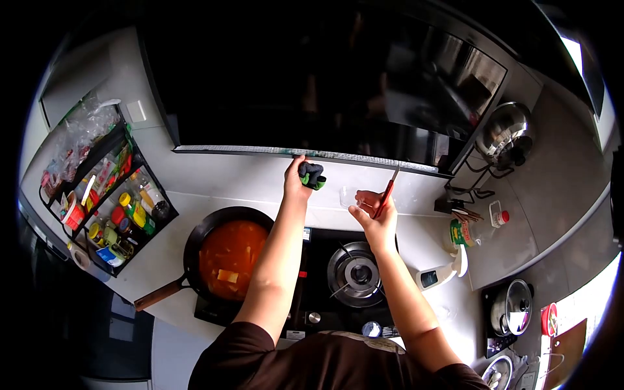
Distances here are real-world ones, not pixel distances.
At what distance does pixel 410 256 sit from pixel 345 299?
333 mm

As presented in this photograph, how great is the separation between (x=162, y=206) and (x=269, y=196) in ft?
1.71

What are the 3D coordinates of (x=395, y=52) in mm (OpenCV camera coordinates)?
(772, -1527, 1607)

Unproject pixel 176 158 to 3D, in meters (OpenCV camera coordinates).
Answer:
(-0.668, -0.178, 0.729)

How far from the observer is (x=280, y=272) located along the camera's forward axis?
0.35 m

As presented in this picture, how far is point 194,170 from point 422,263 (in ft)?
3.52

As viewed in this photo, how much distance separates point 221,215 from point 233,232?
2.88 inches

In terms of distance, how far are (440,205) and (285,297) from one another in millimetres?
756

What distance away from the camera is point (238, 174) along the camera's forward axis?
2.615ft

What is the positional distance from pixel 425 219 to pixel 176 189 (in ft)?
3.94

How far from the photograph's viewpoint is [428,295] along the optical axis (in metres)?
0.63

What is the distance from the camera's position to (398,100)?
140.5cm

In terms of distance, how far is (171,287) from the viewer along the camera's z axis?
40.7 centimetres

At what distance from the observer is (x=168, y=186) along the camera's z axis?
79.0 centimetres

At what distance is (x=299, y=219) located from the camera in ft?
1.45

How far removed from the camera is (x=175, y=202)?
82.7 cm

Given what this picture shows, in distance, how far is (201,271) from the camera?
512 millimetres

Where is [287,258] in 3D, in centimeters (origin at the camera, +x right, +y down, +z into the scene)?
(-6.8, 12.2, 37.9)
